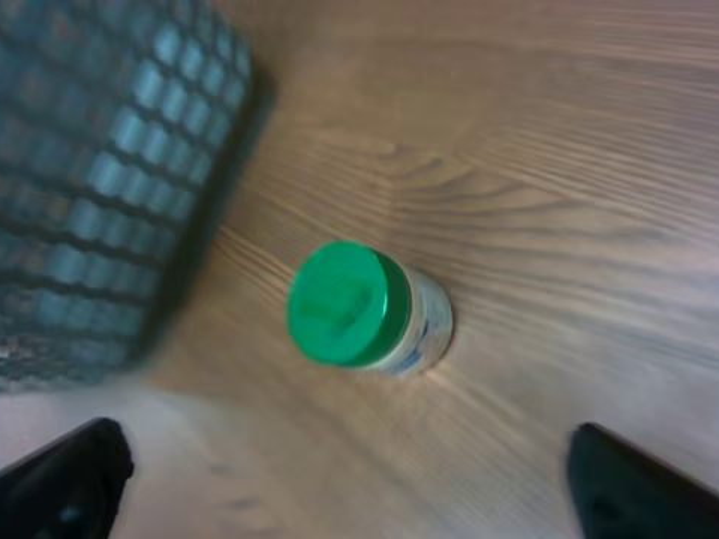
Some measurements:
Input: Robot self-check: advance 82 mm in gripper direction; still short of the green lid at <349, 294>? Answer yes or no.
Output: yes
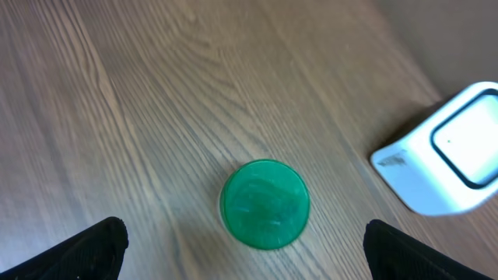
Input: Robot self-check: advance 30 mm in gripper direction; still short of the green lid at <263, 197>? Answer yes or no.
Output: yes
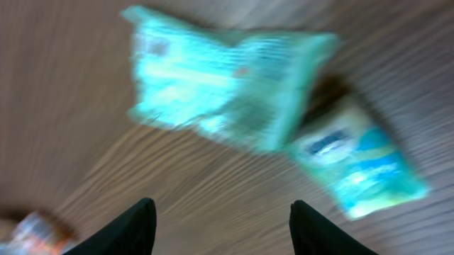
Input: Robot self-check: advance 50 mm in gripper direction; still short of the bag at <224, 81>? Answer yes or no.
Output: yes
